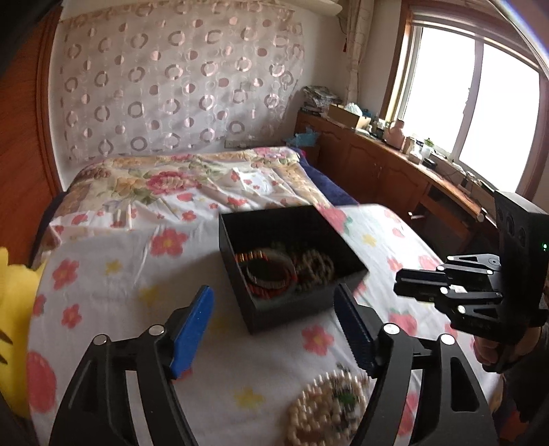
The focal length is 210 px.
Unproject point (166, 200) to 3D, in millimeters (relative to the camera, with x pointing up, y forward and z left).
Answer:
(131, 763, 430)

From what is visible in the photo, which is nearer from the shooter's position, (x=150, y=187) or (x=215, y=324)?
(x=215, y=324)

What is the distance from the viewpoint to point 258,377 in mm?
157

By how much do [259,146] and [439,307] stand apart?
210.7cm

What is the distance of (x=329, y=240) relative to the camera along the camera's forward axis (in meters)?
0.254

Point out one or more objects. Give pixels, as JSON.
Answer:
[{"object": "bright window", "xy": [474, 106]}]

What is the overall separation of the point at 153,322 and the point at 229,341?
0.264ft

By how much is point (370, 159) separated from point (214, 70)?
58.15 inches

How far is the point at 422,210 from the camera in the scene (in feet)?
3.674

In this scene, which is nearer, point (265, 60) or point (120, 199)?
point (120, 199)

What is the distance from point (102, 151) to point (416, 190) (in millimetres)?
2476

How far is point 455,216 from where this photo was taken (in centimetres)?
90.0

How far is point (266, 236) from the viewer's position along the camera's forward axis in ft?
0.893

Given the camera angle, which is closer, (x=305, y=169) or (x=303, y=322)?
(x=303, y=322)

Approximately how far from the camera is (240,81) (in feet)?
4.955

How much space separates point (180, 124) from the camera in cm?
155.6

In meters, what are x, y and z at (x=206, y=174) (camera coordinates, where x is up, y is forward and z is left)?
(0.297, 0.989, 0.341)

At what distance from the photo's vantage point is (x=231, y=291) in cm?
22.4
